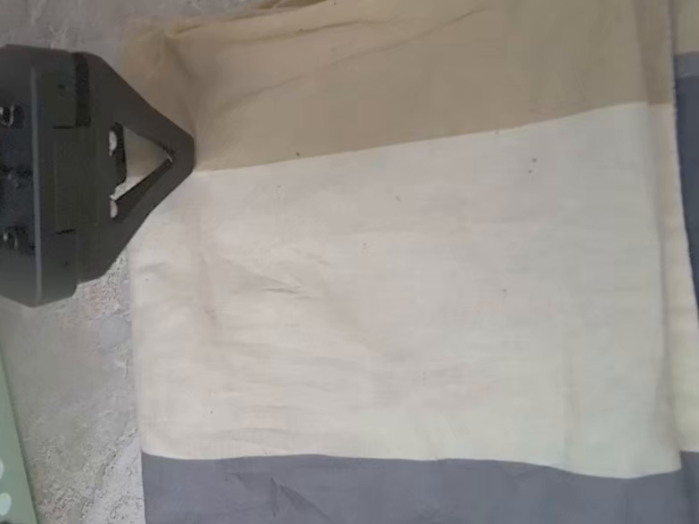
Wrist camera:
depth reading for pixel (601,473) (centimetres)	25
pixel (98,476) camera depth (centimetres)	28
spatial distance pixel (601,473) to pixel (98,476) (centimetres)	21
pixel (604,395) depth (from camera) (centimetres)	25
